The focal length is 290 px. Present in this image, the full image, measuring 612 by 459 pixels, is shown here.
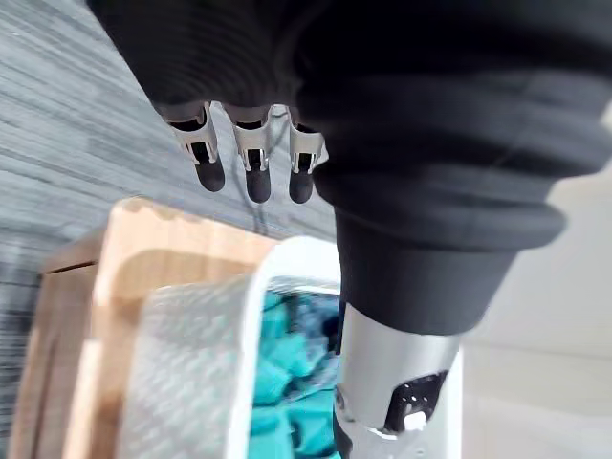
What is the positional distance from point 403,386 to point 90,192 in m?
0.585

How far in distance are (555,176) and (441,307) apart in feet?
0.121

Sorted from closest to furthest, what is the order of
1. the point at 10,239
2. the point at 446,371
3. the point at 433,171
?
1. the point at 433,171
2. the point at 446,371
3. the point at 10,239

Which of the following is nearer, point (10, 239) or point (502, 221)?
point (502, 221)

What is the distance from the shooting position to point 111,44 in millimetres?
533

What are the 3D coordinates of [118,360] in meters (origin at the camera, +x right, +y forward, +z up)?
(-0.081, 0.119, -0.050)

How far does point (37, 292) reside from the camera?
0.426m

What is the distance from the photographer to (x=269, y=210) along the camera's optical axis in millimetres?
785

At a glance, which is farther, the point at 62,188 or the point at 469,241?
the point at 62,188

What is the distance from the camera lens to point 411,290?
0.063 m

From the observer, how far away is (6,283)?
1.314 feet

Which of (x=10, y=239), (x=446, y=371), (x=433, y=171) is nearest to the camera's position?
(x=433, y=171)

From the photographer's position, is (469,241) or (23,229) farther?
(23,229)

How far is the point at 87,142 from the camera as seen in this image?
1.613ft

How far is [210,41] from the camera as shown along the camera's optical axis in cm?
6.4

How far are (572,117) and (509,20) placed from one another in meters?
0.023

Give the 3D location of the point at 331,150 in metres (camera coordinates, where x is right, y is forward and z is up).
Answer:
(0.004, 0.065, 0.020)

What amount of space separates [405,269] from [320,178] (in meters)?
0.029

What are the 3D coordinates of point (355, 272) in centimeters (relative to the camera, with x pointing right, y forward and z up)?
(1.0, 6.9, -0.8)

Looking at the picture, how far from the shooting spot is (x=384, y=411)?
0.259 feet

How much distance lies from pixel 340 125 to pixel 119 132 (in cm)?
61.5

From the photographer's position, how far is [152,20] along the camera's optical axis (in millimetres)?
61

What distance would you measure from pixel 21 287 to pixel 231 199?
1.316ft
